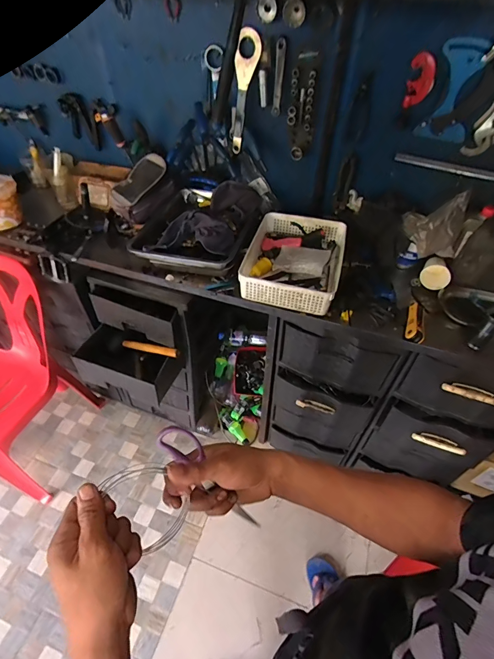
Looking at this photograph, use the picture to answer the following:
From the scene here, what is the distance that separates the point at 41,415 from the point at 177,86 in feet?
4.737

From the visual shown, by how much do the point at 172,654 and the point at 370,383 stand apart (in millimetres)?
1036

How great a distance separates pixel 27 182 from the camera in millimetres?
1264

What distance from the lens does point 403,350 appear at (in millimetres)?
856

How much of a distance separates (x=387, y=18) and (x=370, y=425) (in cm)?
105.2

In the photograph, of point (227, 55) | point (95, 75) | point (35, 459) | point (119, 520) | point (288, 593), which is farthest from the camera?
point (35, 459)

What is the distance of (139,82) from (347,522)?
1.219 metres

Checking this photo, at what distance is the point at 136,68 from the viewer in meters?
1.009

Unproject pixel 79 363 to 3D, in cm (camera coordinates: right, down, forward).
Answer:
(-53.7, 10.8, 112.8)

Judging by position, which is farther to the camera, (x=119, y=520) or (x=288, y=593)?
(x=288, y=593)

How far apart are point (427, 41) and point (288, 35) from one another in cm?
30.9

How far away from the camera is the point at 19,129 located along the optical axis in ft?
4.045

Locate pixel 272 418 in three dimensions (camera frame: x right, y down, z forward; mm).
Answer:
(99, 348, 1373)

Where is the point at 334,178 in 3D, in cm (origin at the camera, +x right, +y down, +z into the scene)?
(25.5, -43.8, 102.2)

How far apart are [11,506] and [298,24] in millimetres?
1809

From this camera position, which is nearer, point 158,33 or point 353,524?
point 353,524

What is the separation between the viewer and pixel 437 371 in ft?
2.882

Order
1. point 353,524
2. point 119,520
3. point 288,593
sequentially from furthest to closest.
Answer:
point 288,593 > point 353,524 > point 119,520

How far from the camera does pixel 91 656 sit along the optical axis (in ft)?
0.930

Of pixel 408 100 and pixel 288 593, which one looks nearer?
pixel 408 100

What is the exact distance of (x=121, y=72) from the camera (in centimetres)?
102.7

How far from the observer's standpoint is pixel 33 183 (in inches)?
50.10

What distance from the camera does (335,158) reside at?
38.87 inches
